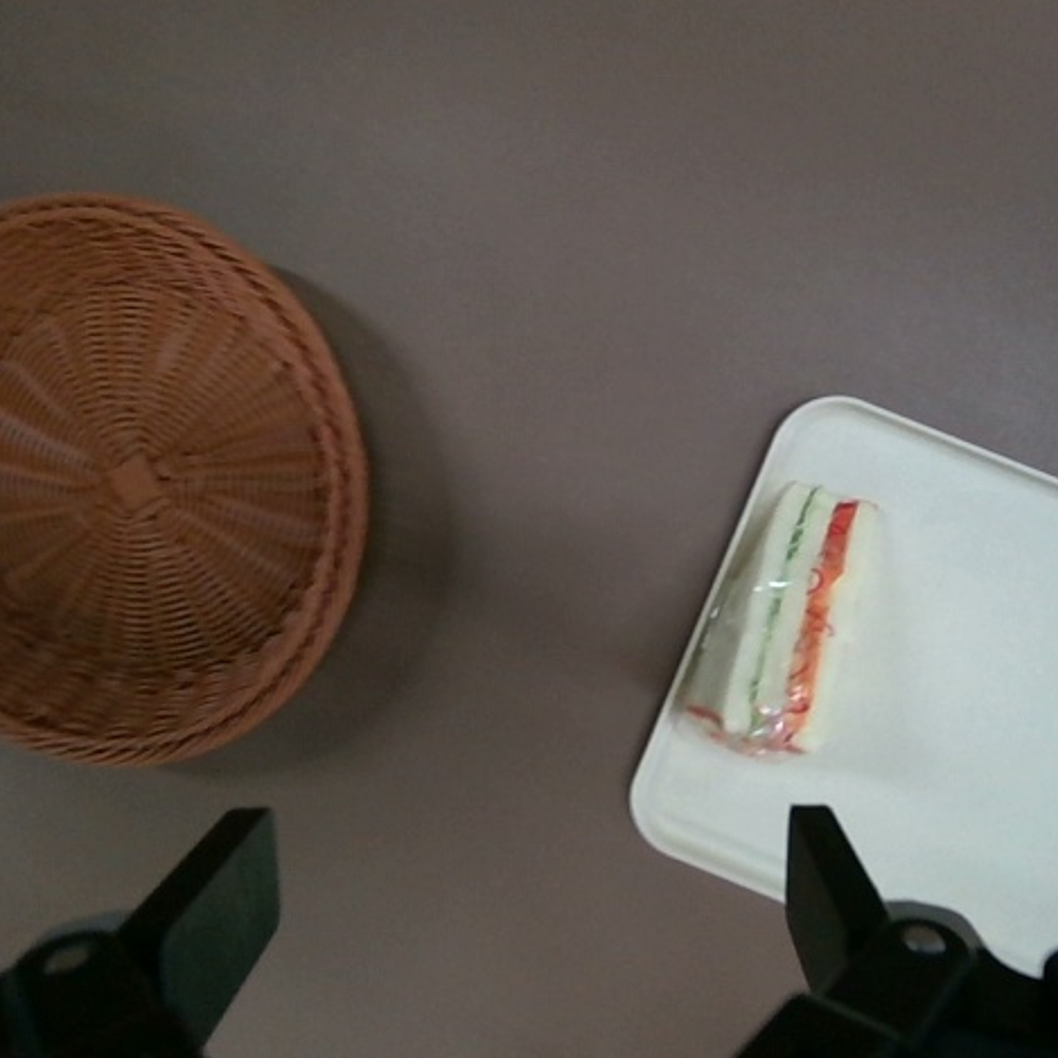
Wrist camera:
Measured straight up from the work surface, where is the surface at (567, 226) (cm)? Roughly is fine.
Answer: Its height is 0 centimetres.
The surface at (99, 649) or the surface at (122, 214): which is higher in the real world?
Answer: The surface at (122, 214) is higher.
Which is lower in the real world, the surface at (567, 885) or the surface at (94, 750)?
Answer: It's the surface at (567, 885).
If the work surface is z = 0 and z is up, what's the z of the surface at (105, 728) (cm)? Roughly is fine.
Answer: It's 5 centimetres up.
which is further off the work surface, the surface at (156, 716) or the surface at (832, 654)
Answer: The surface at (156, 716) is higher.
